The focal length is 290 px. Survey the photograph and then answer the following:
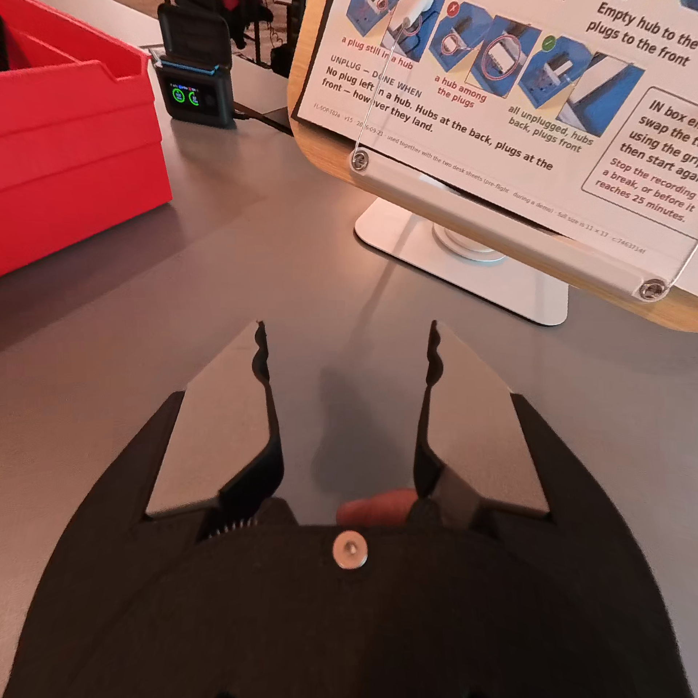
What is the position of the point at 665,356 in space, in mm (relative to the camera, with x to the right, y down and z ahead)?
(298, 7, 276)

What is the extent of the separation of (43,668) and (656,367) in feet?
1.289

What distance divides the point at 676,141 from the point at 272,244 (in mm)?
272

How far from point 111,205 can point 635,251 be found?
14.42 inches

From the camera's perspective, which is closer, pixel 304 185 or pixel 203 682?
pixel 203 682

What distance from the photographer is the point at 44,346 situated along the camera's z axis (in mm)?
181

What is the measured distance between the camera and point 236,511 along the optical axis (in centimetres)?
6.5

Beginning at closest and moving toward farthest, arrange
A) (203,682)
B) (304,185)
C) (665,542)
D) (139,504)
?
(203,682), (139,504), (665,542), (304,185)

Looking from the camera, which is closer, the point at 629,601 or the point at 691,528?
the point at 629,601

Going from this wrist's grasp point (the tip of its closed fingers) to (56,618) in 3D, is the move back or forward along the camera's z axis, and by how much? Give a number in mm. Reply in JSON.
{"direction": "back", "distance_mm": 108}

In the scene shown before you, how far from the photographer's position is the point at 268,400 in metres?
0.086

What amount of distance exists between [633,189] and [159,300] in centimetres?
31.1

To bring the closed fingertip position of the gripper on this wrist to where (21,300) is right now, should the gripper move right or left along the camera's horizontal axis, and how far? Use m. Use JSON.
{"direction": "left", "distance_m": 0.218}

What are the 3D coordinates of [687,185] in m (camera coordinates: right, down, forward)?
(0.187, -0.090, 0.162)

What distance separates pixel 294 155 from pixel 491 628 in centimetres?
44.5

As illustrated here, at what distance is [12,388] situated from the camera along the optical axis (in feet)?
0.541

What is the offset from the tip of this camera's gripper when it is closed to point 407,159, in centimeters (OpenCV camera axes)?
(3.9, -11.0, 3.9)

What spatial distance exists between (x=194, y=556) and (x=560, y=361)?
290mm

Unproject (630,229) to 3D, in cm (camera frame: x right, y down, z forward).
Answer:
(16.6, -7.0, 17.3)

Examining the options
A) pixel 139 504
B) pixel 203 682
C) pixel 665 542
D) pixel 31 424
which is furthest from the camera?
pixel 665 542

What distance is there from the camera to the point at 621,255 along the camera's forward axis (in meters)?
0.175

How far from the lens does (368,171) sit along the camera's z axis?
190mm

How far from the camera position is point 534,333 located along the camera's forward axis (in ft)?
0.868

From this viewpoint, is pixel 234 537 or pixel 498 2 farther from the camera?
pixel 498 2

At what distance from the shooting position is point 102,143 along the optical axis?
203mm

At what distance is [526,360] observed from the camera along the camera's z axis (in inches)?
9.61

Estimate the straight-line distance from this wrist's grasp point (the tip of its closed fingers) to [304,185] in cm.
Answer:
25.5
